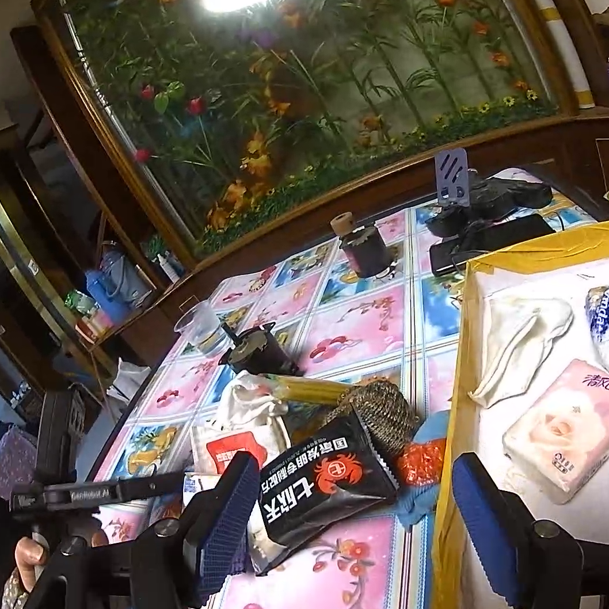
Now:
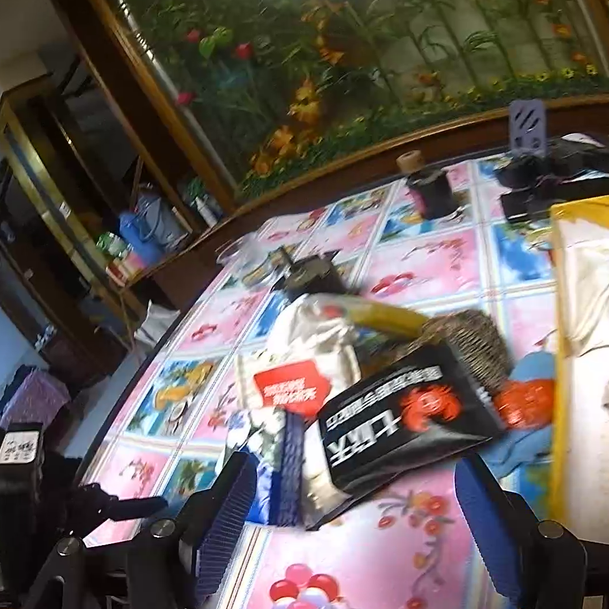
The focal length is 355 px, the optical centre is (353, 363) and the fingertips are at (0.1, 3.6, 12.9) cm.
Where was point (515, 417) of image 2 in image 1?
[412, 476]
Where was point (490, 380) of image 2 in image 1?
[393, 443]
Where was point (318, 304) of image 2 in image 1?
[251, 382]
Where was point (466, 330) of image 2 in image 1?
[370, 402]
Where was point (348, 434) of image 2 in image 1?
[277, 496]
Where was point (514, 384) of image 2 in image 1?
[414, 446]
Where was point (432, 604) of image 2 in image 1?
out of view
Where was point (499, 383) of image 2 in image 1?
[403, 445]
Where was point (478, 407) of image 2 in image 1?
[376, 471]
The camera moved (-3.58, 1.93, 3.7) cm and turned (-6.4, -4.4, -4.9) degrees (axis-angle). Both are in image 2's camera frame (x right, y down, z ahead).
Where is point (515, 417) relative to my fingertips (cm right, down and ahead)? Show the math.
Match in image 1: (412, 476)
Lens distortion: too large to triangulate
Depth ≈ 16.3 cm
Right of the camera ≈ 8.1 cm
Down from the camera ≈ 2.7 cm
From the fingertips = (right, down, depth) - fingertips = (8.1, 2.7, 16.3) - (0.1, 3.6, 12.9) = (8.0, -0.9, 3.4) cm
Between the fingers? no
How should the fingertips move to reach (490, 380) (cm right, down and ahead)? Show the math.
Match in image 1: (393, 443)
Lens distortion: too large to triangulate
Depth ≈ 18.4 cm
Right of the camera ≈ 7.5 cm
Down from the camera ≈ 0.9 cm
From the fingertips = (right, down, depth) - fingertips = (7.5, 0.9, 18.4) - (0.1, 3.6, 12.9) = (7.4, -2.7, 5.5) cm
Between the fingers? no
